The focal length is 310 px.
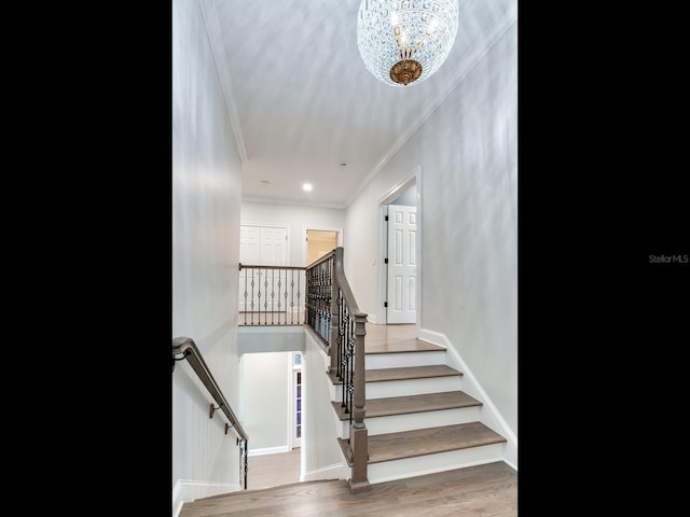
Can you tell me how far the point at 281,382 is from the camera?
783cm

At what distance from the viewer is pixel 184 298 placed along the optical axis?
1.62 metres

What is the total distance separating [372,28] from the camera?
1.62m

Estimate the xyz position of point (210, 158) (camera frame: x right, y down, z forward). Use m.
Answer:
(-1.01, -0.75, 2.32)

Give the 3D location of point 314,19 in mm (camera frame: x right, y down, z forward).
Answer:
(-212, -1644, 2129)

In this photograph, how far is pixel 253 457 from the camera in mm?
7312

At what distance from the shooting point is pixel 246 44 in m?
2.37

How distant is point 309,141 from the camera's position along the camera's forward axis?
3.99 m

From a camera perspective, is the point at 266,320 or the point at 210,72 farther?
the point at 266,320

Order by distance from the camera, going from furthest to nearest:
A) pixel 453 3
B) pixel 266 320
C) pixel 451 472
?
pixel 266 320 → pixel 451 472 → pixel 453 3

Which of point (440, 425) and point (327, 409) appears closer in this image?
point (440, 425)

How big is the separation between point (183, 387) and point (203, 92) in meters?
1.84

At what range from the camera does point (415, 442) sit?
6.91 feet

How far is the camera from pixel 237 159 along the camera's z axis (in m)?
3.93

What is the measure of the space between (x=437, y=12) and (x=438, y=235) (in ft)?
6.16

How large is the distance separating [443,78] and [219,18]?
1.85m

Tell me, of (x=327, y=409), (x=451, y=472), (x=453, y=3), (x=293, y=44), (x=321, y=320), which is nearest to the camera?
(x=453, y=3)

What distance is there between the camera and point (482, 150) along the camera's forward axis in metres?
2.42

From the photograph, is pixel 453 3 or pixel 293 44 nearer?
pixel 453 3

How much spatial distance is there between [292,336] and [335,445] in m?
2.58

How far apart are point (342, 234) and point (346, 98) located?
13.1ft

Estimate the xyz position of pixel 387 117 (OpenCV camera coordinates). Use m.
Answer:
(0.47, -1.56, 3.43)

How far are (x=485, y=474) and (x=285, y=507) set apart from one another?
4.16 ft
